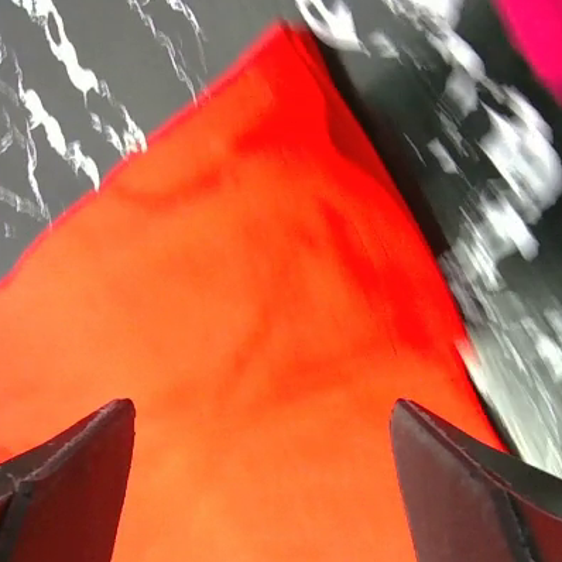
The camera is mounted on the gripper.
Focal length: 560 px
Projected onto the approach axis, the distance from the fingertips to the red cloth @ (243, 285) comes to 8.9 cm.
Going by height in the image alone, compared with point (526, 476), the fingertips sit higher.
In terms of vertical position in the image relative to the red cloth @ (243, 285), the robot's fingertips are further down.
